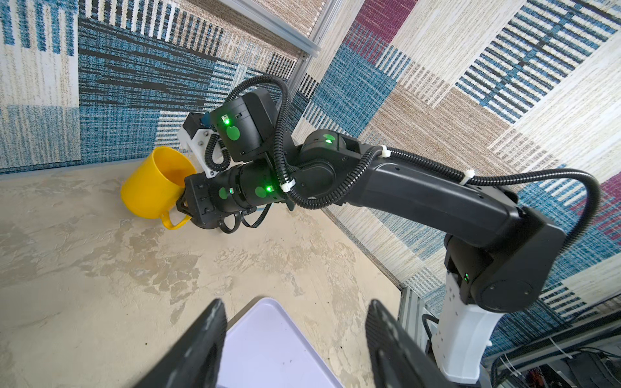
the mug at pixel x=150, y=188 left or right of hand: Left
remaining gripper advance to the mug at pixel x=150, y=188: 22.8 centimeters
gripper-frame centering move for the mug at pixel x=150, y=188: 22.2 centimeters to the left / 5.9 centimeters down
